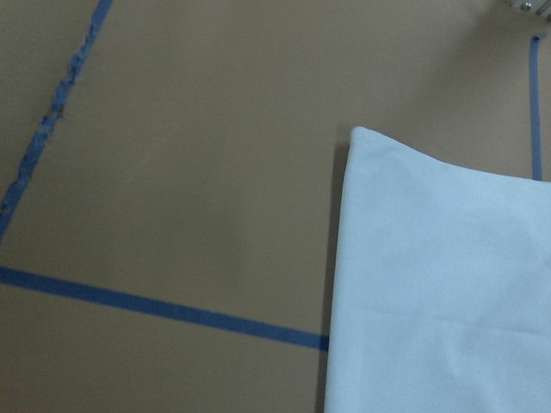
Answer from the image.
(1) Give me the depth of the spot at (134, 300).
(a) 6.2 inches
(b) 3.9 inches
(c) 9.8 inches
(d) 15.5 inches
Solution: (c)
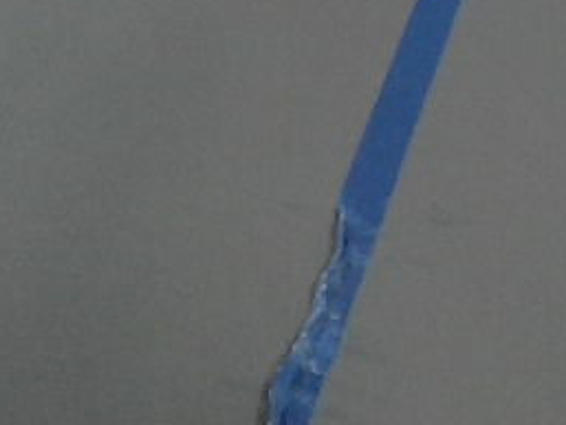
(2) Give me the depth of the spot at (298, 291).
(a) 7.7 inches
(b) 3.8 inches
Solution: (a)
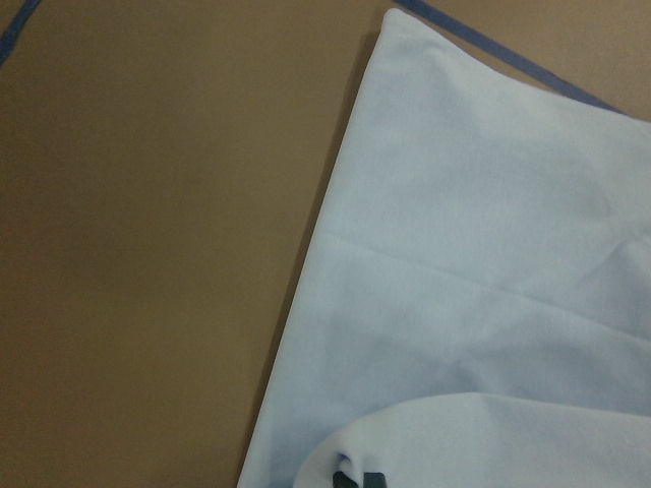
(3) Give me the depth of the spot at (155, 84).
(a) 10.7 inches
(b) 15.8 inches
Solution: (a)
